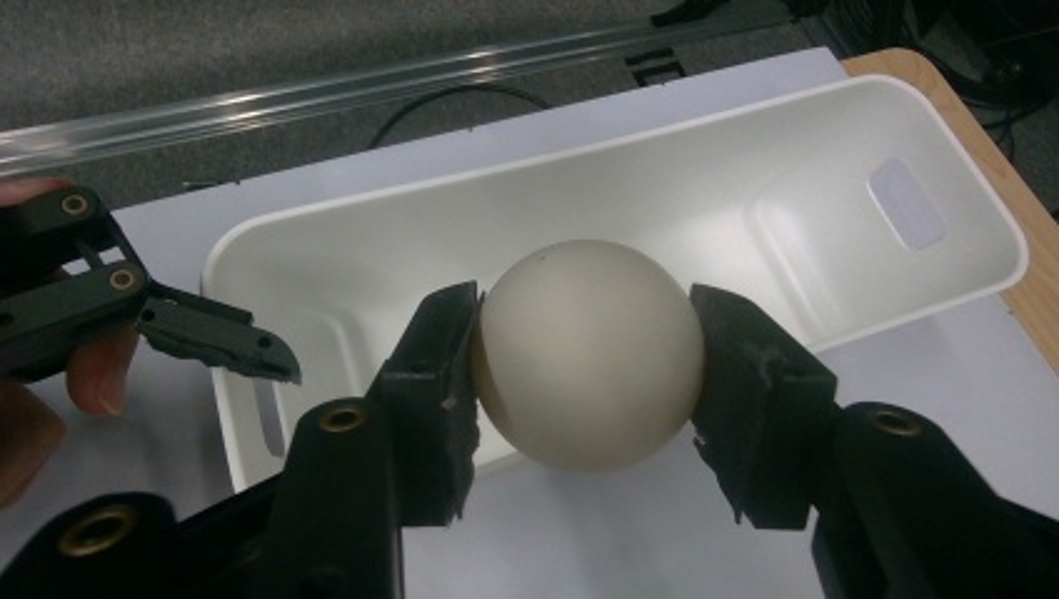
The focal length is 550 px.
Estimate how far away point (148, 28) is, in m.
1.17
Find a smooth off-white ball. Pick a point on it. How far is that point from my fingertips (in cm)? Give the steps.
Where the fingertips would meet: at (571, 330), depth ≈ 11.2 cm
Smooth off-white ball: at (583, 353), depth ≈ 8.3 cm
Ahead = object depth - fingertip depth = 8.3 - 11.2 = -2.9 cm
Right of the fingertips ≈ -0.1 cm
Down from the fingertips ≈ 0.2 cm
Distance = √(ahead² + right² + down²) = √((-2.9)² + (-0.1)² + 0.2²) = 2.9 cm
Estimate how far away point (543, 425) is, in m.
0.09
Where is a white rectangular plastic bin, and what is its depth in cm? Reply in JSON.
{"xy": [800, 138], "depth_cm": 24.6}
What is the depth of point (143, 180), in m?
1.06
